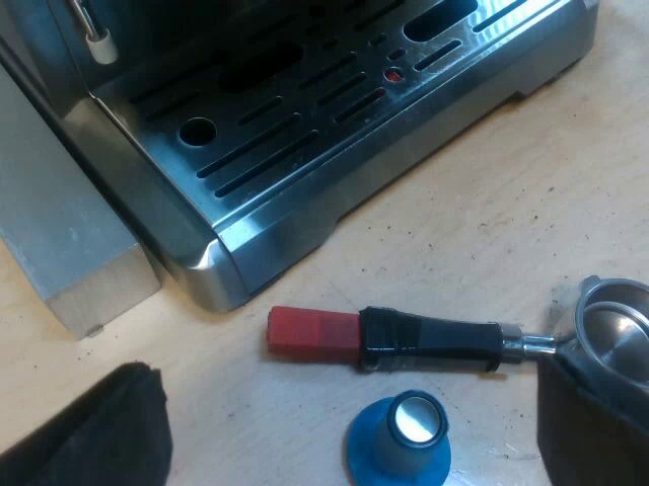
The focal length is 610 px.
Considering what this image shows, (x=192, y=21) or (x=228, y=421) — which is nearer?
(x=228, y=421)

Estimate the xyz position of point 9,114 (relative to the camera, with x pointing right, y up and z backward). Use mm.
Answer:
(-175, 78, -335)

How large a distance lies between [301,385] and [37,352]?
0.459 ft

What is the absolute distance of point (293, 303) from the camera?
1.127 feet

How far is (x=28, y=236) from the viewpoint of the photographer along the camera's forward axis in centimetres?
30.1

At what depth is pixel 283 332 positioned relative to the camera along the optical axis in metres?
0.306

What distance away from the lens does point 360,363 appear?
32.0 centimetres

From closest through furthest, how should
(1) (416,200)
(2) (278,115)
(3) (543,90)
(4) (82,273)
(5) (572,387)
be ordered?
1. (5) (572,387)
2. (4) (82,273)
3. (2) (278,115)
4. (1) (416,200)
5. (3) (543,90)

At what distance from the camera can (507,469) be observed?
0.304 meters

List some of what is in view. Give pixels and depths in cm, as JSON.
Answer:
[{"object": "pale block", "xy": [71, 253], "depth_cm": 29.8}, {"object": "blue tamper", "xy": [401, 441], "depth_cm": 24.2}]

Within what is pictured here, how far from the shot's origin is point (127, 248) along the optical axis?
30.0 cm

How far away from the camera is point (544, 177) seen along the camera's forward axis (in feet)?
1.285

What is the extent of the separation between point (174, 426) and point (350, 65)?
219 mm

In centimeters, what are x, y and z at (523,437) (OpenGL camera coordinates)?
(9.6, -9.1, -31.2)

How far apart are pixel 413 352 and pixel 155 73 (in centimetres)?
20.7

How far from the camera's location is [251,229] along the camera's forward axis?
30.4 centimetres

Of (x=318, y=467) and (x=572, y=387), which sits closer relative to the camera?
(x=572, y=387)

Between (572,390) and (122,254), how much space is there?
244 millimetres
